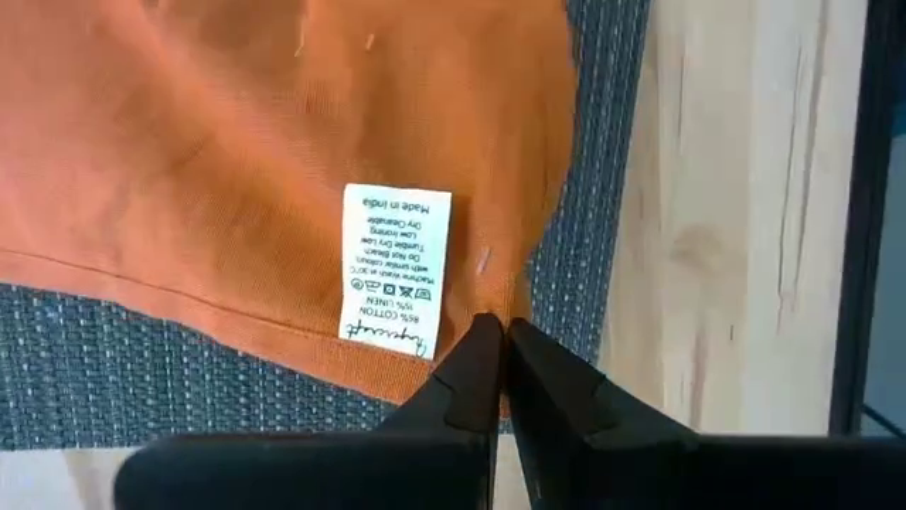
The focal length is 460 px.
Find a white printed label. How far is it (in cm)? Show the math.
Location: (395, 265)
Opposite edges: (383, 348), (398, 187)
Size in pixels = √((398 − 383)² + (348 − 187)²) = 162 px
Actual size ≈ 5.7 cm
Depth = focal length × actual size / size in pixels = 460 × 5.7 / 162 = 16.2 cm
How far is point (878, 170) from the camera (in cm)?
21.6
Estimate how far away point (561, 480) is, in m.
0.065
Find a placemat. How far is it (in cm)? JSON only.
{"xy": [128, 376], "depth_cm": 18.3}
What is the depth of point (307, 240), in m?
0.163
